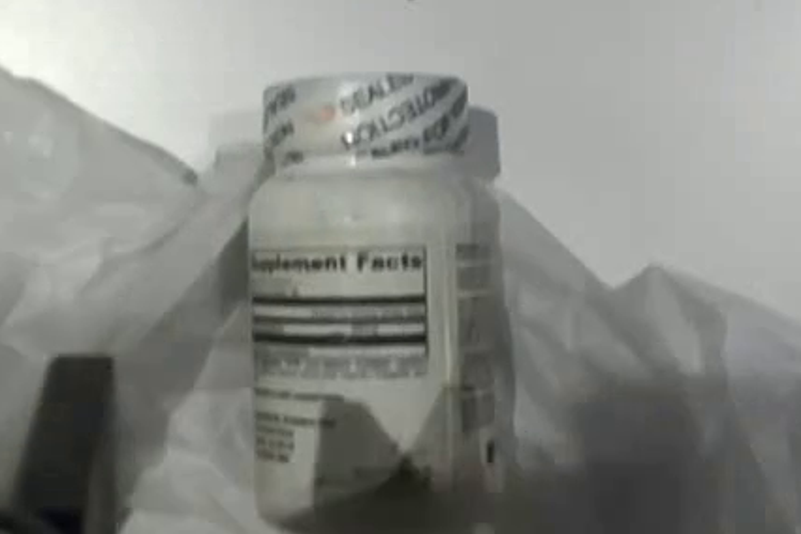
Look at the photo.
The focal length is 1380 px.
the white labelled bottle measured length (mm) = 75
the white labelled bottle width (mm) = 47
